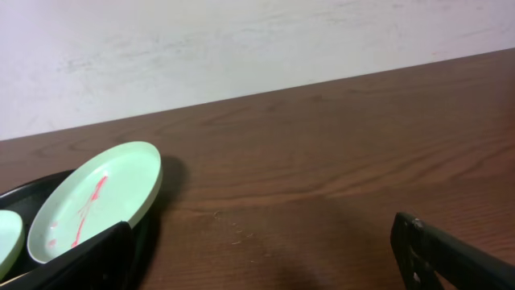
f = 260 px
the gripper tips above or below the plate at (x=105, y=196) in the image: Below.
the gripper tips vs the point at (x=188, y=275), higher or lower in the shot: Higher.
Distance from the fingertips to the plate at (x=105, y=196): 34.8 cm.
